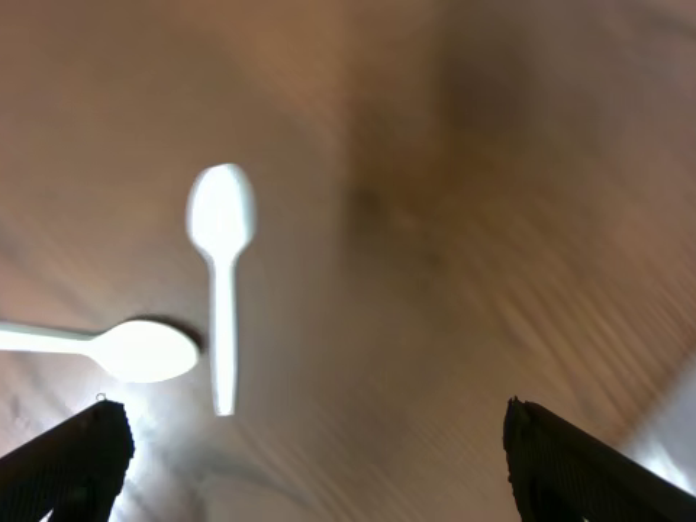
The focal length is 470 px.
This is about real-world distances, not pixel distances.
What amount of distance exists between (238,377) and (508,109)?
0.893ft

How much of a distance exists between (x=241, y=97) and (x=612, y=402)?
1.144 feet

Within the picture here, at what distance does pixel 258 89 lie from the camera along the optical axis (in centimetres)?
32.1

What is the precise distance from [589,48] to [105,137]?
357mm

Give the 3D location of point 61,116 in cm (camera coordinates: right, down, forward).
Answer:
(-19.1, -9.6, 29.8)

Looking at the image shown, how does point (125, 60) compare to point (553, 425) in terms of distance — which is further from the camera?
point (125, 60)

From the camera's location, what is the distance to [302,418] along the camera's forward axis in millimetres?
322

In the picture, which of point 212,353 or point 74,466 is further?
point 212,353

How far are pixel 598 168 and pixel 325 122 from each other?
0.21m

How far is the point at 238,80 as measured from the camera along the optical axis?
0.32 m

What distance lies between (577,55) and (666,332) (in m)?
0.22

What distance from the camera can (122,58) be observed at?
305 millimetres

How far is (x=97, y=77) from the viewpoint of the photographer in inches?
11.90

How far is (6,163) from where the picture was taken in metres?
0.29

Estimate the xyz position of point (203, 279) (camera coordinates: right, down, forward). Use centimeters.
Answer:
(-9.8, 1.2, 31.2)

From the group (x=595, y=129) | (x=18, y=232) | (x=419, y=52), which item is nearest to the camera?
(x=18, y=232)

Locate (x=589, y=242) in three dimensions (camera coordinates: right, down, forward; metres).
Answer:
(0.178, -0.013, 0.362)

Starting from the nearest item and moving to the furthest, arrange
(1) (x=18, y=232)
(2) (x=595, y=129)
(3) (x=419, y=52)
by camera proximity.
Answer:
(1) (x=18, y=232)
(3) (x=419, y=52)
(2) (x=595, y=129)

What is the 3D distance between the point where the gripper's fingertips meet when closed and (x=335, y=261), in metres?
0.24

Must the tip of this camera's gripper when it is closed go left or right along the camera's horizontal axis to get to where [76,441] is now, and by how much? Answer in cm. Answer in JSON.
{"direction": "left", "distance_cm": 3.6}

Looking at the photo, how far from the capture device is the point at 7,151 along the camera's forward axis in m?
0.29

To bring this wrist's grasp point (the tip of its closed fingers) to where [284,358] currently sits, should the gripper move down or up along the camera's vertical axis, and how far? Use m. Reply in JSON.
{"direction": "down", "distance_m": 0.033}

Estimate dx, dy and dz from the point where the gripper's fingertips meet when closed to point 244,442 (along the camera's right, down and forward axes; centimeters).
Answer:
(-6.3, 9.0, 22.0)

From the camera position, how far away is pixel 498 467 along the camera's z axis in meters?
0.35

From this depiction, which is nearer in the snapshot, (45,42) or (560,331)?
(45,42)

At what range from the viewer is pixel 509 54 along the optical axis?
35.4 centimetres

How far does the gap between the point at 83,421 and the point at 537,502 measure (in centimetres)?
8.1
